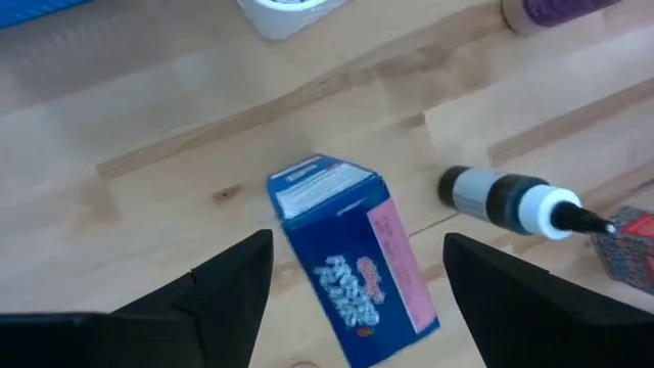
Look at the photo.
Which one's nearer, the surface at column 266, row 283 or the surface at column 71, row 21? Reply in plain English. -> The surface at column 266, row 283 is in front.
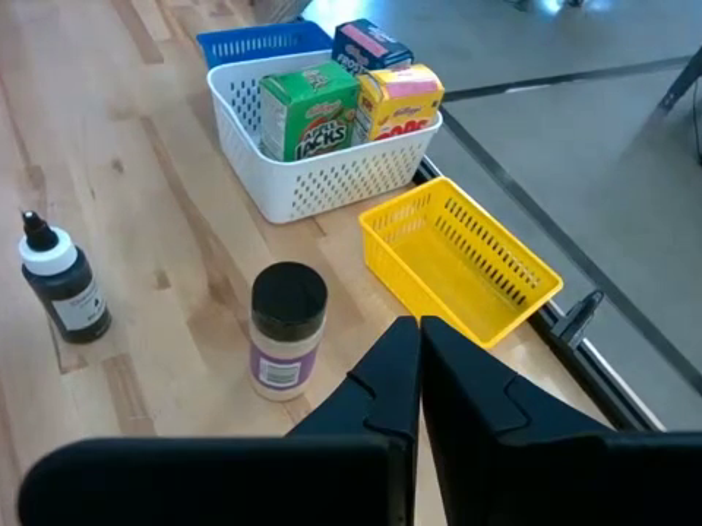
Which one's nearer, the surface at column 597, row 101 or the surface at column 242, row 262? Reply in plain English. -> The surface at column 242, row 262 is in front.
